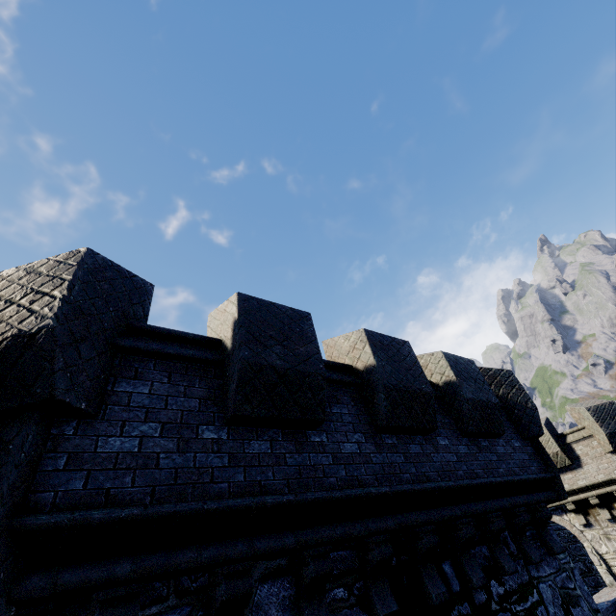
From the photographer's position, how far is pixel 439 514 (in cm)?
475

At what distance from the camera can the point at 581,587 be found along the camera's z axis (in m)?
6.18

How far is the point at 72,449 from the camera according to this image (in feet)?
9.06

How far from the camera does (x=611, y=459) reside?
13.2 meters

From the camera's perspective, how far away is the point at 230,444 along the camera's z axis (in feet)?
11.8

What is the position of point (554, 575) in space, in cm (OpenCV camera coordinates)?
(478, 518, 597)

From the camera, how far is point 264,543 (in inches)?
126

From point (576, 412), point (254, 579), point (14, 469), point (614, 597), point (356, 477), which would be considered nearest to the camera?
point (14, 469)

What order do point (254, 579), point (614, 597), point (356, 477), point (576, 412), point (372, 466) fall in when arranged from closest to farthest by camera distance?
1. point (254, 579)
2. point (356, 477)
3. point (372, 466)
4. point (614, 597)
5. point (576, 412)

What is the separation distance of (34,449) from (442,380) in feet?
22.6

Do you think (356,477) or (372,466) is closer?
(356,477)

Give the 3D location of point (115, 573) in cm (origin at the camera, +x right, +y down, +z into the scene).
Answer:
(-155, 213, 248)

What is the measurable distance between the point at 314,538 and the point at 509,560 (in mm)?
4238

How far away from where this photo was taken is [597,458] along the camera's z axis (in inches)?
535

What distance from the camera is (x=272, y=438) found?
12.9 feet

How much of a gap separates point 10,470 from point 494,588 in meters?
6.76

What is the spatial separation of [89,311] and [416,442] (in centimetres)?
528

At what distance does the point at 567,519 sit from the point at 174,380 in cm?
1936

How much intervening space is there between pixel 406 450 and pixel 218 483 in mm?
3261

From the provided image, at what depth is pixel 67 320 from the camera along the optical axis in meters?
2.96

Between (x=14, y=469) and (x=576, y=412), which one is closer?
(x=14, y=469)

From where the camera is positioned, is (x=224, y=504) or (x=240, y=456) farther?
(x=240, y=456)

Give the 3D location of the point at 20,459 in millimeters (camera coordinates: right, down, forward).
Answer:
(-2286, 1206, 2451)
